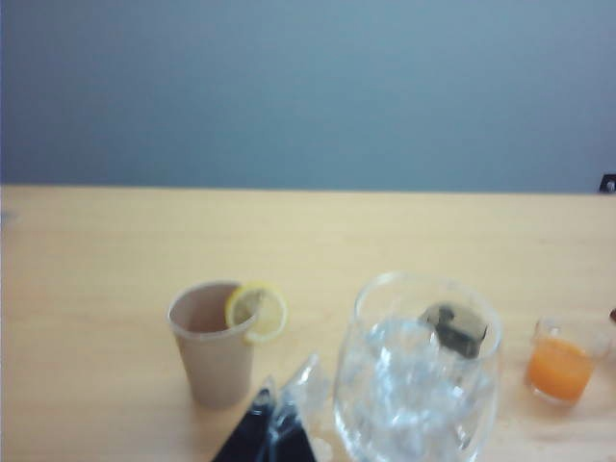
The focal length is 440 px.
[request] How far is the lemon slice in front of your fingers, counting only the direction they point?
[reply] Something like 22.2 centimetres.
[request] Quick one: lateral offset from the jaws to the lemon slice?
[reply] About 3.7 centimetres left.
